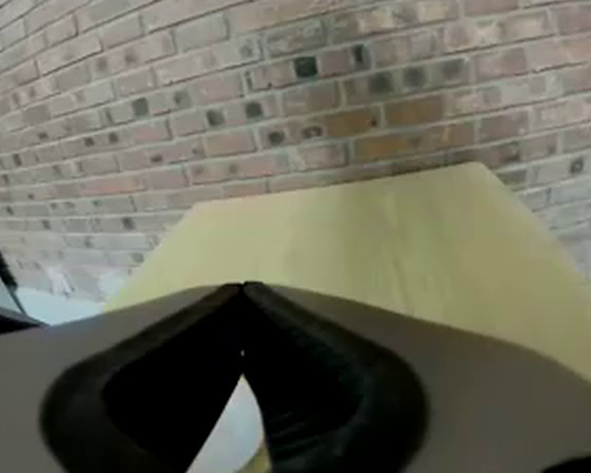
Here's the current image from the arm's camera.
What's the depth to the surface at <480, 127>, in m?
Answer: 0.557
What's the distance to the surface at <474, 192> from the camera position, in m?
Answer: 0.503
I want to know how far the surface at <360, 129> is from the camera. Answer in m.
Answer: 0.585
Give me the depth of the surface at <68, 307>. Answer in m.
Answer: 1.124
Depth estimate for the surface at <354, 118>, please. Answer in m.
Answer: 0.574
